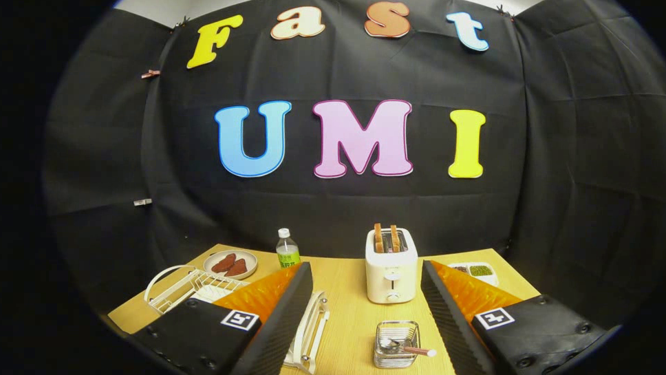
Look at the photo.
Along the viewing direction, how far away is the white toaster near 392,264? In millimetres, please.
437
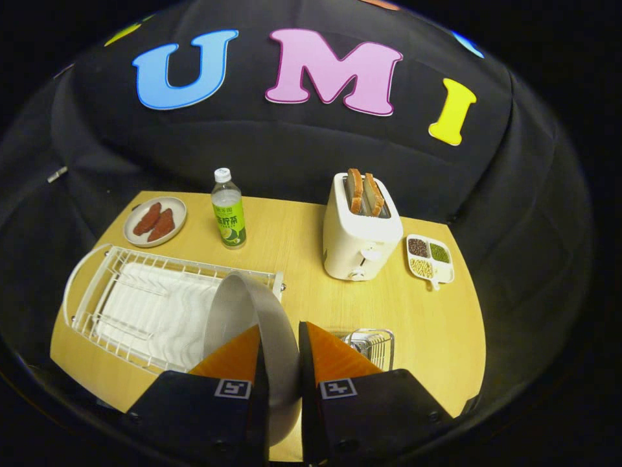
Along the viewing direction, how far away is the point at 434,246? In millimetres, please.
538
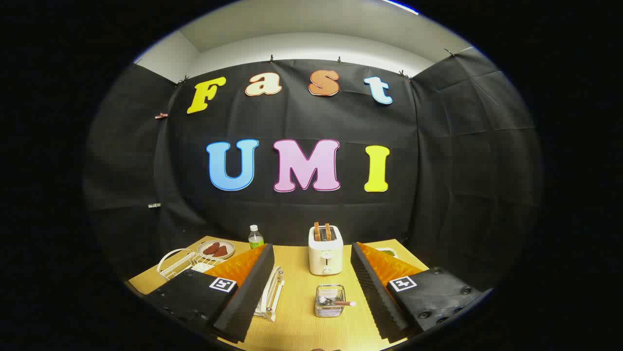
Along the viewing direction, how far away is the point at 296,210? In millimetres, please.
813
